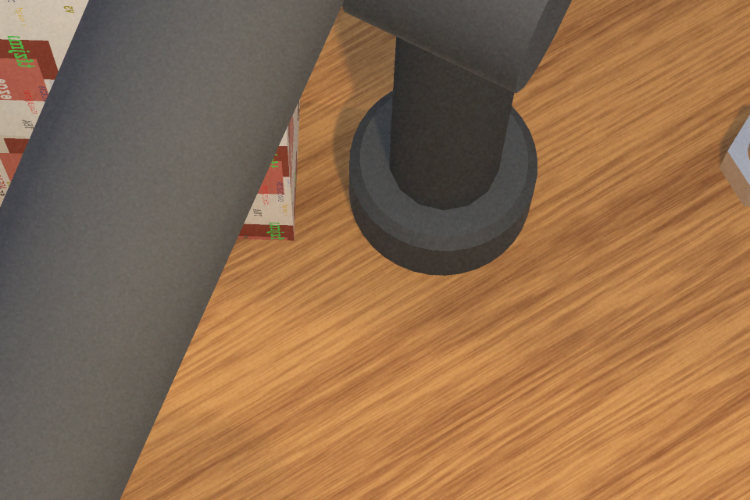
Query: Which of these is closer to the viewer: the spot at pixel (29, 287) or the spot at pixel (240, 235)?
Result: spot at pixel (29, 287)
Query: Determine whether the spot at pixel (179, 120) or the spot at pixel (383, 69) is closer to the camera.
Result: spot at pixel (179, 120)
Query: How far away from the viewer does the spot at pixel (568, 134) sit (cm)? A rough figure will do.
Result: 73
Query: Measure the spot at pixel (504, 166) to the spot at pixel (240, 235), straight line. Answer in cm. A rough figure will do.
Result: 11
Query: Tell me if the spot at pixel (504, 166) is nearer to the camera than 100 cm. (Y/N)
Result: Y.
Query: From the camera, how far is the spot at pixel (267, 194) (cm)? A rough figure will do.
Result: 67
